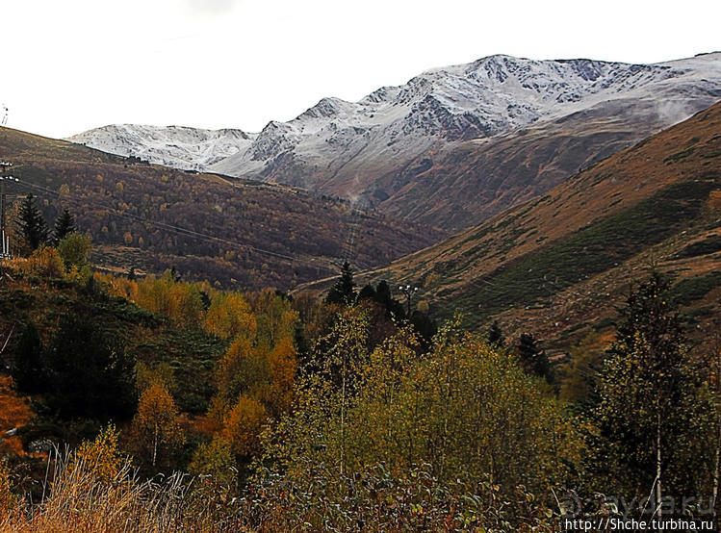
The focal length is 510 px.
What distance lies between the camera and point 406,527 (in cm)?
608

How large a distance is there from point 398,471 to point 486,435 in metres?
4.15

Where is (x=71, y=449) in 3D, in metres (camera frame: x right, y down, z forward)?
(-15.52, 9.85, 27.36)

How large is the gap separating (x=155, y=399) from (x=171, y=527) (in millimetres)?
31050

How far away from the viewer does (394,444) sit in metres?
15.4

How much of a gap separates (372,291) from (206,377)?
18425 mm

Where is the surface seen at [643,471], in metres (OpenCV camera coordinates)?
(7.98, 5.79, 14.35)

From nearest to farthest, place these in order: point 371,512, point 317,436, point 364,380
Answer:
point 371,512 → point 317,436 → point 364,380

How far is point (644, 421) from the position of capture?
13.9m

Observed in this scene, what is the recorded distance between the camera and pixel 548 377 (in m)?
62.2

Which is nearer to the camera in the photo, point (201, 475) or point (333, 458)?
point (201, 475)

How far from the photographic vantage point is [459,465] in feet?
47.4

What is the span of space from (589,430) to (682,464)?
8.99ft

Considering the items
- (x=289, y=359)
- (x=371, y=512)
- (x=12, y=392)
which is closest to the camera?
(x=371, y=512)

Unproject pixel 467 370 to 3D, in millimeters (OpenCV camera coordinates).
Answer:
(3564, 3484, 16984)

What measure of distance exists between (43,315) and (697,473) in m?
45.2

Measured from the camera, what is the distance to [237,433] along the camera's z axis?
37312 millimetres

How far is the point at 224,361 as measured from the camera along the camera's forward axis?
49.1 m

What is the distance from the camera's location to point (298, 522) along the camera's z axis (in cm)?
705

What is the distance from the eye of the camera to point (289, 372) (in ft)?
147

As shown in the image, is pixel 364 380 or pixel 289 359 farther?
pixel 289 359

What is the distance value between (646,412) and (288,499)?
10444 mm

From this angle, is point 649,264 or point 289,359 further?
point 289,359
